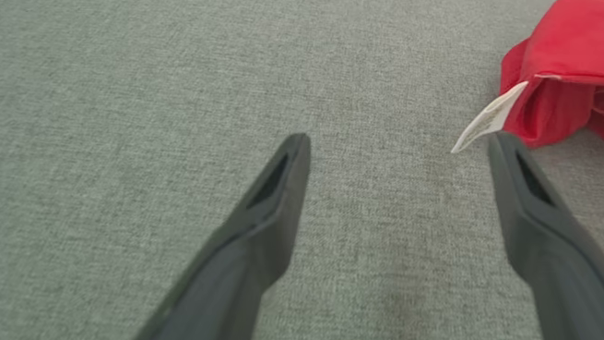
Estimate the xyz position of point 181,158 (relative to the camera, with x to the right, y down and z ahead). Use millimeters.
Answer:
(-46, -5, 186)

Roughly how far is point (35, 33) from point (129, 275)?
15.2 cm

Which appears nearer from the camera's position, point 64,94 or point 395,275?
point 395,275

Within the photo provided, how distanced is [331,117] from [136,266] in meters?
0.096

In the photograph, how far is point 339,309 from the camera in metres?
0.150

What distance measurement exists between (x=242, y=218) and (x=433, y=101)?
0.504ft

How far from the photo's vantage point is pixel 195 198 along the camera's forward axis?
175mm

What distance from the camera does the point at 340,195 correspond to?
0.176 meters

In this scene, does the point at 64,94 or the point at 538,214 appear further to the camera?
the point at 64,94

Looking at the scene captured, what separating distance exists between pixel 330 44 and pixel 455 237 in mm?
129

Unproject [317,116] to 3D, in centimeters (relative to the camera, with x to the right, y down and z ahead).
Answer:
(0.7, -2.4, 20.2)

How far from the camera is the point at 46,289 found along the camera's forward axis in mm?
154

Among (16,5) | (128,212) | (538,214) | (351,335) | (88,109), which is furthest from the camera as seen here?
(16,5)

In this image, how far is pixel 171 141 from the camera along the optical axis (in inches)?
7.55

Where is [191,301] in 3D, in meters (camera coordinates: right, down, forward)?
(-0.016, 0.019, 0.072)

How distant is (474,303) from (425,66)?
0.131m

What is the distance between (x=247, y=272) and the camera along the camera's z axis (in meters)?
0.079

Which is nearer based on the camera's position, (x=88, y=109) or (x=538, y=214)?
(x=538, y=214)

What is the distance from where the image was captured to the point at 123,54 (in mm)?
230

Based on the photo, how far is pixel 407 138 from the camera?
19.5cm

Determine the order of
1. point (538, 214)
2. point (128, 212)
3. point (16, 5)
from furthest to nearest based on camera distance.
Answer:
point (16, 5) → point (128, 212) → point (538, 214)

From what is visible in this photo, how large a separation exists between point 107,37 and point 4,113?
0.062 m

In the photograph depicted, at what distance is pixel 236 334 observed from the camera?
2.96 inches
